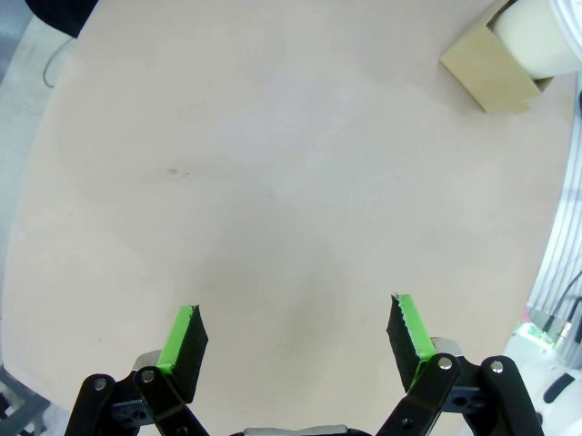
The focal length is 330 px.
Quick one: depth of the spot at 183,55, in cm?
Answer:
Maybe 28.5 centimeters.
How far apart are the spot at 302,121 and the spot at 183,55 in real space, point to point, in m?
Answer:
Estimated: 0.137 meters.
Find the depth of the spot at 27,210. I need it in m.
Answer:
Roughly 0.282 meters from the viewpoint.
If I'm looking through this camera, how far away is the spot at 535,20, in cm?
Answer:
Close to 17.8 centimeters.
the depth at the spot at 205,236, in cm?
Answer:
Its depth is about 30.1 centimeters.
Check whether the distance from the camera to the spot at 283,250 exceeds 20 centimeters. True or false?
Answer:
true
